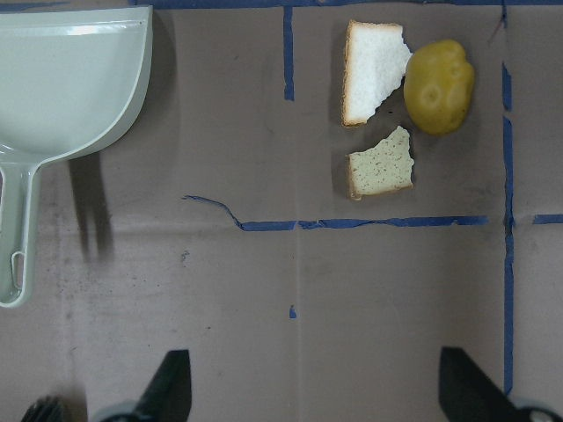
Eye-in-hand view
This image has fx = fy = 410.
**What depth would a depth sensor at the camera report for the point at (x=201, y=358) (centimetres)? Round it.**
45 cm

**What's the depth to the point at (x=262, y=136) (centimetres)? Round it.**
44 cm

**In three-dimensional space, how far apart are the point at (x=215, y=193) and the point at (x=288, y=246) (centimetres)? Round it.**
10 cm

**How far off is the point at (x=539, y=181) from the point at (x=152, y=345) (centimetres)? Round it.**
46 cm

